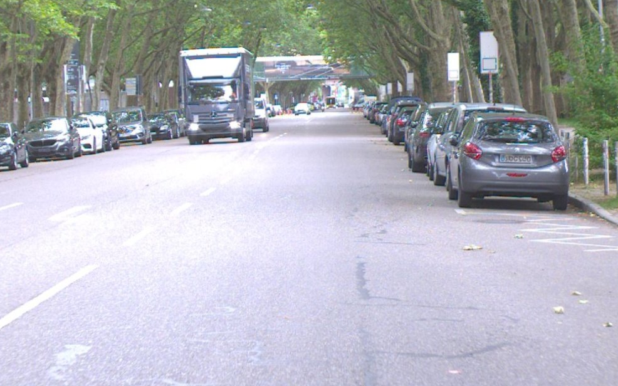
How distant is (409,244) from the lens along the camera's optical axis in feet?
78.7

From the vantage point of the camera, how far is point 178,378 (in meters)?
12.4

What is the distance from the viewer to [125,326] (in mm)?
15394

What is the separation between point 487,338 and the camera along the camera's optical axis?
14.5 metres

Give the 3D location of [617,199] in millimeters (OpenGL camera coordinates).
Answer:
(4648, -94, -32479)

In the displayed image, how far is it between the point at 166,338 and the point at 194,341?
232mm

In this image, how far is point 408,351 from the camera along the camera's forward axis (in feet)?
44.9

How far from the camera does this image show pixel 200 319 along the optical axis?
15.9m

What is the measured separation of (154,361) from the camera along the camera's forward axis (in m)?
13.1

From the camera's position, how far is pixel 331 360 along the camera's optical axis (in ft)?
43.2

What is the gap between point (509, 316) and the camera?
1606 cm

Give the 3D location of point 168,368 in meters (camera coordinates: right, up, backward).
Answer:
(-0.84, -1.04, -12.81)

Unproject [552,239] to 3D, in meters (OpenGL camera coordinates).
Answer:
(2.86, -0.54, -25.27)
